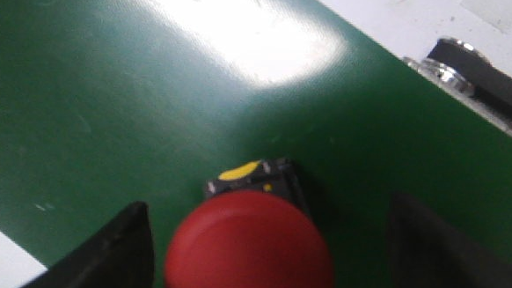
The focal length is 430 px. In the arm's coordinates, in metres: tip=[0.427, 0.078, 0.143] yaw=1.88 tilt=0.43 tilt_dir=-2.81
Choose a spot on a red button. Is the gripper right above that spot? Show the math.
Red button: at (250, 269)
Spot straight below the gripper: (276, 232)
Error right in the image ~ -0.006 m
Error up in the image ~ -0.005 m
Image right, in the arm's axes = (cos(yaw), sin(yaw)) = (cos(1.88), sin(1.88)) = (-0.304, 0.953)
Image up, in the arm's axes = (-sin(yaw), cos(yaw)) = (-0.953, -0.304)
Move = error right * image right + error up * image up = -0.006 * (-0.304, 0.953) + (-0.005) * (-0.953, -0.304) = (0.007, -0.004) m
Goal = tip + move = (0.427, 0.078) + (0.007, -0.004) = (0.434, 0.074) m
Distance to move = sqrt(0.007**2 + (-0.004)**2) = 0.008 m
Lined up (within 0.02 m)? 0.008 < 0.02, so yes
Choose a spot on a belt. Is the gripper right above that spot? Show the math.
Belt: at (120, 70)
Spot straight below the gripper: (276, 232)
Error right in the image ~ -0.060 m
Error up in the image ~ 0.054 m
Image right, in the arm's axes = (cos(yaw), sin(yaw)) = (cos(1.88), sin(1.88)) = (-0.304, 0.953)
Image up, in the arm's axes = (-sin(yaw), cos(yaw)) = (-0.953, -0.304)
Move = error right * image right + error up * image up = -0.060 * (-0.304, 0.953) + 0.054 * (-0.953, -0.304) = (-0.033, -0.074) m
Goal = tip + move = (0.427, 0.078) + (-0.033, -0.074) = (0.394, 0.004) m
Distance to move = sqrt((-0.033)**2 + (-0.074)**2) = 0.081 m
Lined up (within 0.02 m)? 0.081 >= 0.02, so no
